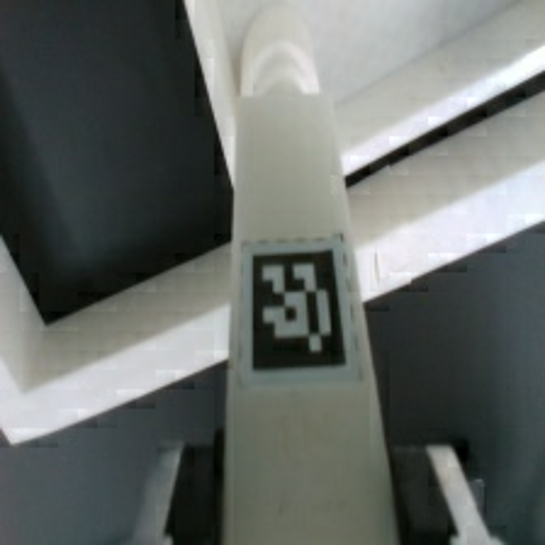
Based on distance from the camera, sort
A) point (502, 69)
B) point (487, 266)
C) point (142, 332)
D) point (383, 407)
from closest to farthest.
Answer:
point (502, 69) → point (142, 332) → point (487, 266) → point (383, 407)

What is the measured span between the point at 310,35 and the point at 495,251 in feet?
0.457

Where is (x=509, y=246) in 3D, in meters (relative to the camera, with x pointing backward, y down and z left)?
(-0.229, -0.007, -0.139)

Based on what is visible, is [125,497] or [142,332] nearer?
[142,332]

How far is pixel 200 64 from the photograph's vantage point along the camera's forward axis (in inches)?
7.07

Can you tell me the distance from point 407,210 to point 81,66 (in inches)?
6.21

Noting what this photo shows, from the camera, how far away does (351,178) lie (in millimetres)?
206

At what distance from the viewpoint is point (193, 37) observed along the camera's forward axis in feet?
0.575

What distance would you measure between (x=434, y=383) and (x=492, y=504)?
0.385ft

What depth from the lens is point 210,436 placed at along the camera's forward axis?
276 millimetres

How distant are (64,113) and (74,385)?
0.268 feet

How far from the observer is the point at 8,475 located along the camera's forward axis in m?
0.279

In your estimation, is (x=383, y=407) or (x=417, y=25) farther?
(x=383, y=407)

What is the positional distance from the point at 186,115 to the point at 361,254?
9.4 centimetres

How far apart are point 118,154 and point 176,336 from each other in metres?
0.060

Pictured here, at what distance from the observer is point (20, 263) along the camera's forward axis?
21.1cm

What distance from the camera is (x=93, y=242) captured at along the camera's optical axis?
0.212 meters

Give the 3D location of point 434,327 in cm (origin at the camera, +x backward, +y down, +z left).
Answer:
(-24.9, 2.2, -10.2)

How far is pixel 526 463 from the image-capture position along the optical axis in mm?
310

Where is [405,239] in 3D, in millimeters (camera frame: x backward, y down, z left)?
(-185, -8, -62)

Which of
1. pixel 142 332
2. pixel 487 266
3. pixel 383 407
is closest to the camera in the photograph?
pixel 142 332

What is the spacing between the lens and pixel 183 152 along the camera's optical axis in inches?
7.69

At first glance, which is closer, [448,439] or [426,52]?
[426,52]
